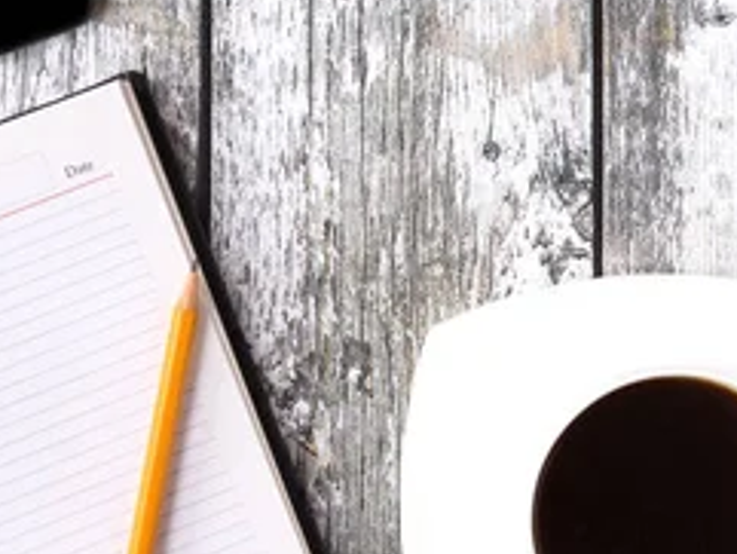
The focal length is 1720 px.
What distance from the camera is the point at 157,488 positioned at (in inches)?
26.5

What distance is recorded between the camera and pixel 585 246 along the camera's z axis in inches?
27.5

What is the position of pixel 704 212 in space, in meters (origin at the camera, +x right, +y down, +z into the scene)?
(0.14, -0.03, 0.70)

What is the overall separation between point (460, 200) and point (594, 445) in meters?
0.16

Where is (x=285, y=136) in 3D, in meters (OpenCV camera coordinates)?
(-0.03, -0.06, 0.70)

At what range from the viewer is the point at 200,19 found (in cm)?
70

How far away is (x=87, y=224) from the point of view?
682 millimetres

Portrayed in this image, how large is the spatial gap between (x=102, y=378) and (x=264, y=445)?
7cm

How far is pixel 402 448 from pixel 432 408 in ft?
0.18

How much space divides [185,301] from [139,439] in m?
0.06

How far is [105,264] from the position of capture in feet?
2.24

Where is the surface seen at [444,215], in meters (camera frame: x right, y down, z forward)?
(0.03, -0.02, 0.70)

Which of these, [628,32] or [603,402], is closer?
[603,402]

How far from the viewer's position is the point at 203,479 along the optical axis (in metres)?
0.68

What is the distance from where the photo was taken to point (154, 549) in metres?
0.68

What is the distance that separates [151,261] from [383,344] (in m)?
0.10

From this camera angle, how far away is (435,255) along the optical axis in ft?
2.29

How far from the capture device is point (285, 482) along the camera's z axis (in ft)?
2.25

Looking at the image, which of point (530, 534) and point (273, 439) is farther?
point (273, 439)

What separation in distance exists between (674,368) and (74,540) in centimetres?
25

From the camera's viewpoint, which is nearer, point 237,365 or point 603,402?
point 603,402
